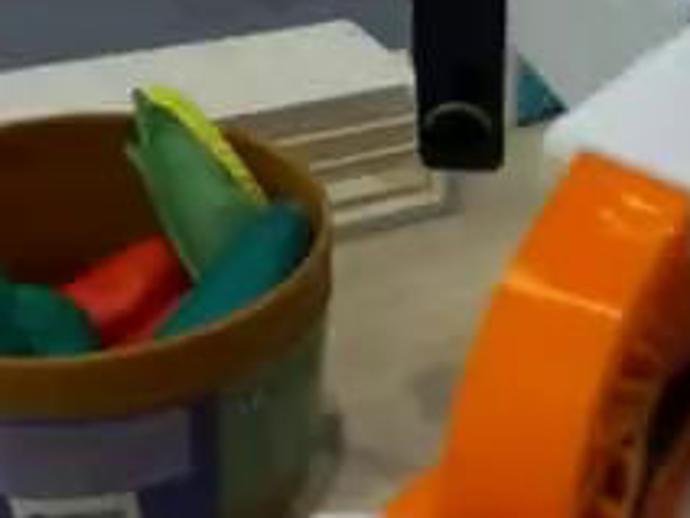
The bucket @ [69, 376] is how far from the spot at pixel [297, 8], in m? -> About 1.249 meters
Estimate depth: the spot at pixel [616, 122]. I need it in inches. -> About 6.7 inches
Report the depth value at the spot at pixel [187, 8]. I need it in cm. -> About 151.5 centimeters
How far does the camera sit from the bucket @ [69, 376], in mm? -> About 310 millimeters
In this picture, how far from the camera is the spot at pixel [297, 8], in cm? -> About 151.5 centimeters
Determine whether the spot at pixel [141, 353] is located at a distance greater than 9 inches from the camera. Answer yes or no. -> Yes
